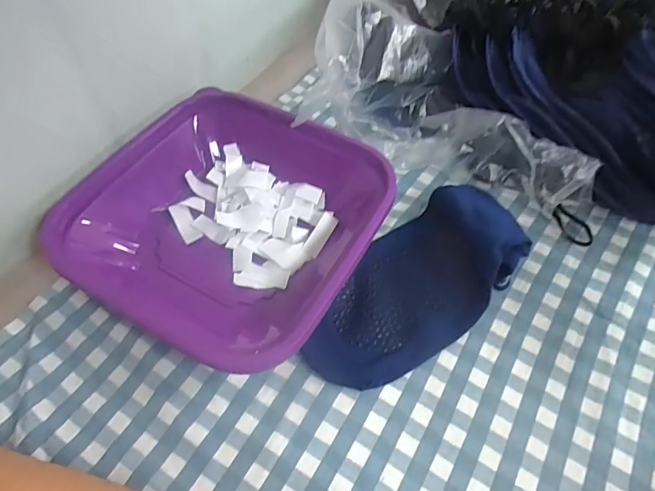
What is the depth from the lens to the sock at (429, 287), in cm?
27.7
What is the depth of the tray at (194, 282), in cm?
30.4
